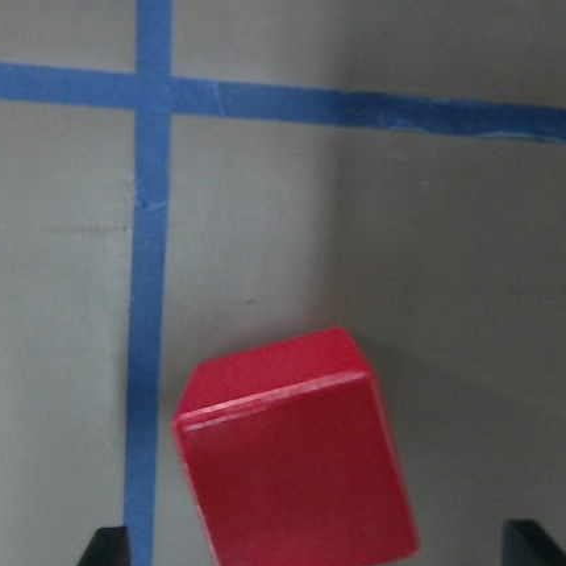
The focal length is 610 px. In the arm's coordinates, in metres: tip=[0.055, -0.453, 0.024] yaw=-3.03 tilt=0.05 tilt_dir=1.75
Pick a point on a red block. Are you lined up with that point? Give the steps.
Red block: at (282, 431)
Where the gripper would land: (311, 537)
Gap right in the picture: about -0.008 m
Gap up in the picture: about 0.034 m
Picture right, in the arm's axes = (cos(yaw), sin(yaw)) = (cos(-3.03), sin(-3.03)) = (-0.994, -0.111)
Picture up, in the arm's axes = (-sin(yaw), cos(yaw)) = (0.111, -0.994)
Move = gap right * picture right + gap up * picture up = -0.008 * (-0.994, -0.111) + 0.034 * (0.111, -0.994) = (0.012, -0.033) m
Goal = tip + move = (0.055, -0.453) + (0.012, -0.033) = (0.067, -0.486) m
Distance to move = sqrt(0.012^2 + (-0.033)^2) = 0.035 m
Lined up (within 0.02 m)? 0.035 >= 0.02, so no
